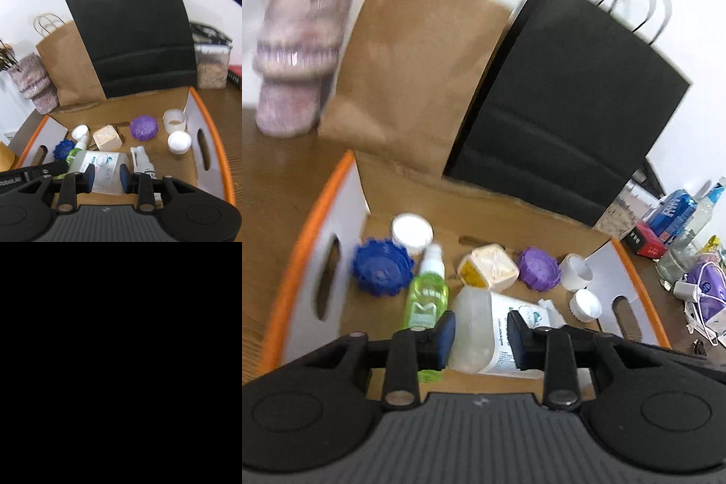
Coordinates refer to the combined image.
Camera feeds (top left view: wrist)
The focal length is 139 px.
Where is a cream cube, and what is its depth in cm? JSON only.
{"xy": [107, 140], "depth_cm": 24.6}
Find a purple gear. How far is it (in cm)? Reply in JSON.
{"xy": [143, 127], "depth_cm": 25.1}
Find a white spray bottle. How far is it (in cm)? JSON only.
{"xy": [143, 164], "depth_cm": 19.4}
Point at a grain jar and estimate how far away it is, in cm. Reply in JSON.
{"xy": [211, 69], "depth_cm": 24.1}
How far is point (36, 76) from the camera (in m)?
0.42
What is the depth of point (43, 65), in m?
0.44
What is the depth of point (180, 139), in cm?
20.8
